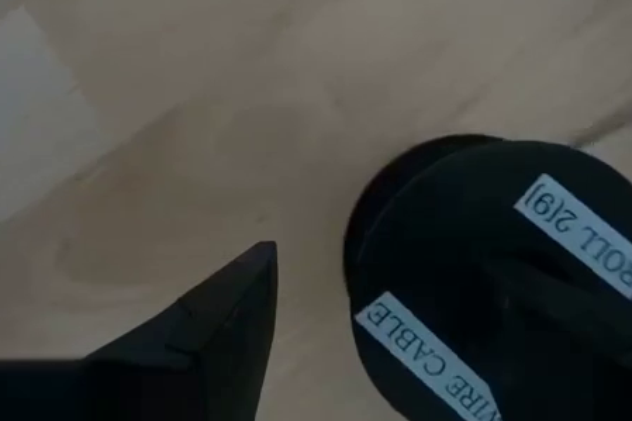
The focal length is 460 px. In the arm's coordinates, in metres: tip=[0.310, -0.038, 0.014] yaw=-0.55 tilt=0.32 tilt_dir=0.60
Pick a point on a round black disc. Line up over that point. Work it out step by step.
Round black disc: pixel (442, 242)
Where the gripper would land: (367, 262)
Offset right in the image ≈ 0.011 m
Offset up in the image ≈ 0.008 m
Image right, in the arm's axes = (cos(yaw), sin(yaw)) = (cos(-0.55), sin(-0.55)) = (0.853, -0.523)
Image up, in the arm's axes = (-sin(yaw), cos(yaw)) = (0.523, 0.853)
Move = offset right × image right + offset up × image up = 0.011 × (0.853, -0.523) + 0.008 × (0.523, 0.853) = (0.014, 0.001) m
New position = tip + move = (0.310, -0.038) + (0.014, 0.001) = (0.324, -0.037) m
Distance to move = √(0.014² + 0.001²) = 0.014 m
Lined up before the move (within 0.02 m)? 0.014 < 0.02, so yes
